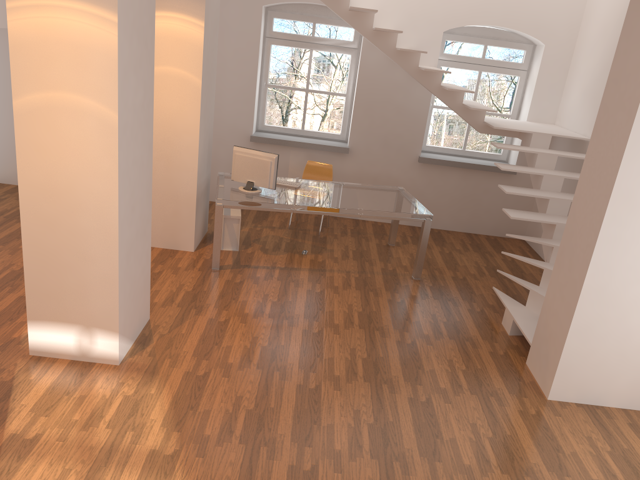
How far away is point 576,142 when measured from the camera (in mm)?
6654

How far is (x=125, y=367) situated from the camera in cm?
390

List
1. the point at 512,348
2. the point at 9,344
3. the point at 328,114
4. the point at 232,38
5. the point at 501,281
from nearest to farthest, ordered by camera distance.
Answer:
the point at 9,344, the point at 512,348, the point at 501,281, the point at 232,38, the point at 328,114

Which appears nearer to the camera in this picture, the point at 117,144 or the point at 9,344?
the point at 117,144

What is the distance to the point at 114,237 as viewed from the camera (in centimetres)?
359

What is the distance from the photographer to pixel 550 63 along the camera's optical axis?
7085 mm

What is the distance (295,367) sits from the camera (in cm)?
416

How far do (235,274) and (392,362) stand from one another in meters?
1.98

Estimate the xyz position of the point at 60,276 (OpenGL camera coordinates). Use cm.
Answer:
(-173, -24, -369)

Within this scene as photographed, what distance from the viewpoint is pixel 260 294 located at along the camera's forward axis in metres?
5.25

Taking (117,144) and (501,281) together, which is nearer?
(117,144)

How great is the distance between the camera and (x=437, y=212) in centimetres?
780

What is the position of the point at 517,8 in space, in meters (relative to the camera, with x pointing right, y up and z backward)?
(2.45, 2.87, -6.88)

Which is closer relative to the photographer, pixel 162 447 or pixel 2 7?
pixel 162 447

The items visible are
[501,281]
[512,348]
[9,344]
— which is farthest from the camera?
[501,281]

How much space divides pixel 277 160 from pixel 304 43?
2494 millimetres

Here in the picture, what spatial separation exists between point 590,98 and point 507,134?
38.7 inches

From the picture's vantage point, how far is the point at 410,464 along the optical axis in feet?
11.0

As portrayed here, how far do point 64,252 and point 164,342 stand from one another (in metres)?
1.06

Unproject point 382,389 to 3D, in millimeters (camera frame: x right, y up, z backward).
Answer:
(453, -1085, -4035)

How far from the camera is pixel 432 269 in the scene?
637 centimetres

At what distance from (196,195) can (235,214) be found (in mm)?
494

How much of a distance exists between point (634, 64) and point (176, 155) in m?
4.08
